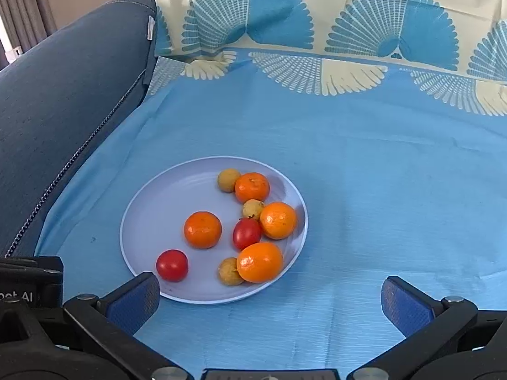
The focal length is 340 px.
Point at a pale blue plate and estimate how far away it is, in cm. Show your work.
Position in the image: (154, 219)
Opposite edges: (119, 230), (307, 230)
Apparent size = 307 − 119 = 188 px
Real size ≈ 19.2 cm
Distance = focal length × real size ÷ apparent size = 340 × 19.2 ÷ 188 = 34.7 cm
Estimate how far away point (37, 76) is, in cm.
36.1
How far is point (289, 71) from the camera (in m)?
0.578
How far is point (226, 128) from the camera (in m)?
0.484
